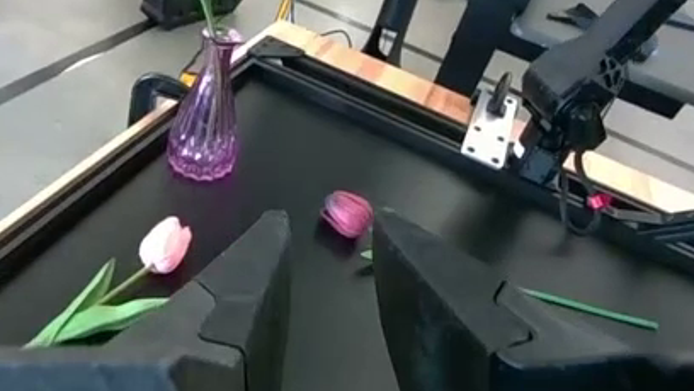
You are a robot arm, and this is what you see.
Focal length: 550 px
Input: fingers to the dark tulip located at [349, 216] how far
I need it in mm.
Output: 401 millimetres away.
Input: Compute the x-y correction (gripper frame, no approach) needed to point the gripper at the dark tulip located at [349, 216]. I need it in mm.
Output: It's 48 millimetres right and 184 millimetres down in the gripper's frame.
